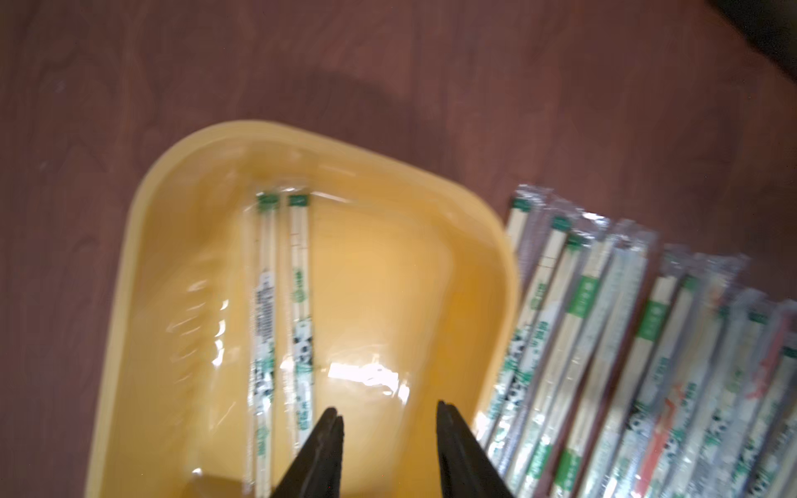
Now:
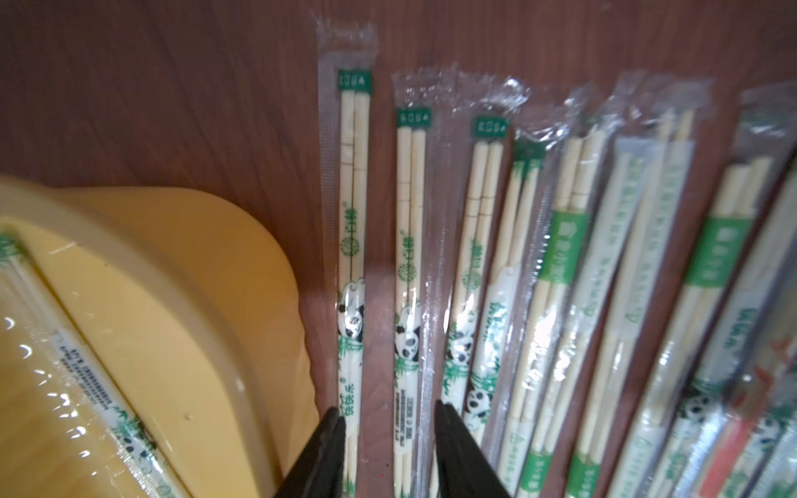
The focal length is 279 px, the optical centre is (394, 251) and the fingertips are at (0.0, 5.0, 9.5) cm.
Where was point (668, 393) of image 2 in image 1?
[624, 406]
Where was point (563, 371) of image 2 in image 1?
[569, 379]
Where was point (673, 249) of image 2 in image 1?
[632, 313]
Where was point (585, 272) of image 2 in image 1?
[592, 314]
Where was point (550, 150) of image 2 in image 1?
[586, 243]
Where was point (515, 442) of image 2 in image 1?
[533, 429]
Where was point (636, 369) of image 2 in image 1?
[608, 385]
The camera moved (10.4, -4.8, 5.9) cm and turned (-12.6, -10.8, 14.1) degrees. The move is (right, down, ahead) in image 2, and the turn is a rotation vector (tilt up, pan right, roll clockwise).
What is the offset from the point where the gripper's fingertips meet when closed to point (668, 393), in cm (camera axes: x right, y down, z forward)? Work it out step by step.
Match in image 1: (624, 406)
Lens distortion: small
Corrected for the turn = (624, 406) rotated by (12.6, 10.8, -14.1) degrees = (734, 284)
Disparity in y = 284 - 393 = -109 px
Pixels from centre = 284 - 251 = 33 px
Depth = (focal length * move down - pixels from centre * move ahead) / disparity = (279 * (-4.8) - 33 * 5.9) / (-109) = (-1339.2 - 194.7) / (-109) = -1533.9 / (-109) = 14.1 cm
Right of the camera ~ 13.9 cm
Down from the camera ~ 6.7 cm
From the fingertips = (right, down, depth) - fingertips = (13.9, 6.7, 14.1) - (0.0, 5.0, 9.5) = (13.9, 1.7, 4.6) cm
Between the fingers? no
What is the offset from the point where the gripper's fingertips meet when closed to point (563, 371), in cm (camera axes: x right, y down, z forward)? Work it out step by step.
Match in image 1: (569, 379)
Lens distortion: small
Corrected for the turn = (569, 379) rotated by (12.6, 10.8, -14.1) degrees = (661, 269)
Disparity in y = 269 - 371 = -102 px
Pixels from centre = 269 - 251 = 18 px
Depth = (focal length * move down - pixels from centre * move ahead) / disparity = (279 * (-4.8) - 18 * 5.9) / (-102) = (-1339.2 - 106.2) / (-102) = -1445.4 / (-102) = 14.2 cm
Right of the camera ~ 8.6 cm
Down from the camera ~ 5.7 cm
From the fingertips = (right, down, depth) - fingertips = (8.6, 5.7, 14.2) - (0.0, 5.0, 9.5) = (8.6, 0.7, 4.7) cm
Between the fingers? no
